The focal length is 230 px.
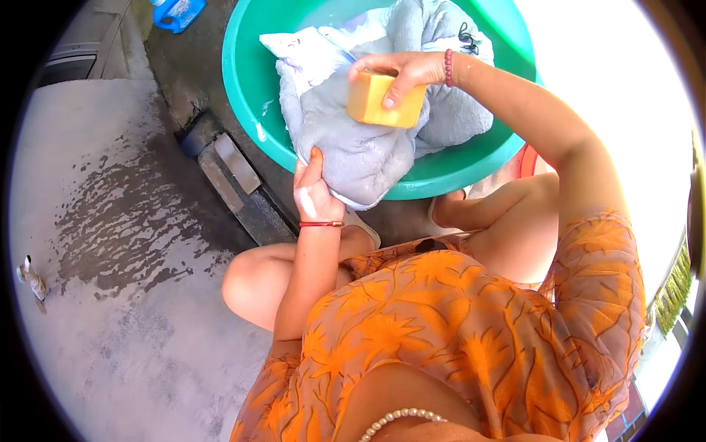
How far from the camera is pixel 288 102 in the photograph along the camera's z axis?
0.41 metres

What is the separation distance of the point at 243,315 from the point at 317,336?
0.706 feet

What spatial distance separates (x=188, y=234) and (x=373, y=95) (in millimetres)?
592

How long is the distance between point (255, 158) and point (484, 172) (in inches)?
26.46

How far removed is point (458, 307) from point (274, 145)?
1.423 ft

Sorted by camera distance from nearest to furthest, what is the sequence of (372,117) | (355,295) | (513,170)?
(355,295)
(372,117)
(513,170)

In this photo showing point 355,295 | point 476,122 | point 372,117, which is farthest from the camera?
point 476,122

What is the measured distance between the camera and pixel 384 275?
0.857 ft

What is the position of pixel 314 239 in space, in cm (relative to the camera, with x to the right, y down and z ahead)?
(-6.2, 2.3, 31.4)

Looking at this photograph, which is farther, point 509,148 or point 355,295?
point 509,148

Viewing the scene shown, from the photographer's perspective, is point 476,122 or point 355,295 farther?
point 476,122

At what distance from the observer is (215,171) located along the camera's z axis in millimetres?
667

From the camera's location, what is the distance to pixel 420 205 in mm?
696

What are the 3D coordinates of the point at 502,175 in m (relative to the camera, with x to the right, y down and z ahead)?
(0.472, -0.154, 0.626)

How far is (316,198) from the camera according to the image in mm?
307

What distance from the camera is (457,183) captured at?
17.11 inches

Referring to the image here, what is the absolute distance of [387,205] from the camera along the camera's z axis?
702 millimetres

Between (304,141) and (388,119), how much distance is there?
130 mm

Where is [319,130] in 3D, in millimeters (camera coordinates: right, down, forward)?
(-60, -138, 317)

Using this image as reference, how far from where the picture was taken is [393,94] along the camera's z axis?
26.5 centimetres

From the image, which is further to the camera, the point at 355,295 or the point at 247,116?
the point at 247,116

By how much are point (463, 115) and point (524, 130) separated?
216 mm

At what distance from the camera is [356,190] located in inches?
13.02
